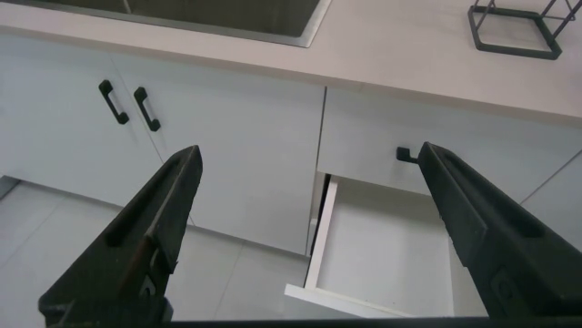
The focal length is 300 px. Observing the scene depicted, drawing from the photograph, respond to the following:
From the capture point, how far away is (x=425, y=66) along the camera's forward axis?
18.53 inches

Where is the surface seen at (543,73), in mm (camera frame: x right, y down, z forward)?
(416, -153, 476)

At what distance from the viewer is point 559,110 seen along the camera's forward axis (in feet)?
1.346

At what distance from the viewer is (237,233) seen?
3.175 ft

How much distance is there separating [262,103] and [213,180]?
31.4 cm

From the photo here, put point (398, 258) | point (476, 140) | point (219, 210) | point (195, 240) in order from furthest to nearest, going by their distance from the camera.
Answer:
point (195, 240) > point (219, 210) > point (398, 258) > point (476, 140)

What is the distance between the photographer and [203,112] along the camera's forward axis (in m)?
0.570

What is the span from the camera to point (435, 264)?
2.273 ft

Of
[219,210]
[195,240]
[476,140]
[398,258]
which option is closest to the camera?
[476,140]

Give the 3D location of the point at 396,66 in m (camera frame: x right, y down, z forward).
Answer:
(0.169, -0.156, 0.461)

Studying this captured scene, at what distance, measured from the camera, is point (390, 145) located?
0.521m

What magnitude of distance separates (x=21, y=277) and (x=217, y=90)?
1042 millimetres

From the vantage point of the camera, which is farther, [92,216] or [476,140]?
[92,216]

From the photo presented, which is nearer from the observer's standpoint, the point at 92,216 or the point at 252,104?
the point at 252,104

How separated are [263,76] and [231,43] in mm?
80

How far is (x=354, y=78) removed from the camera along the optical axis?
16.96 inches

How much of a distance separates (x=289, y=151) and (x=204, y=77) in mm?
212

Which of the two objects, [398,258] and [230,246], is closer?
[398,258]

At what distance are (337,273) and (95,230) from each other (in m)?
0.933

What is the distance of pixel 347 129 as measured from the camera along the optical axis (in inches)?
20.40

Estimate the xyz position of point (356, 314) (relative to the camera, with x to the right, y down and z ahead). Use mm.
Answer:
(107, 230, 460)

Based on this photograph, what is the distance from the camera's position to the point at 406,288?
65.5 cm

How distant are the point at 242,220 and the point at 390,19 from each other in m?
0.640
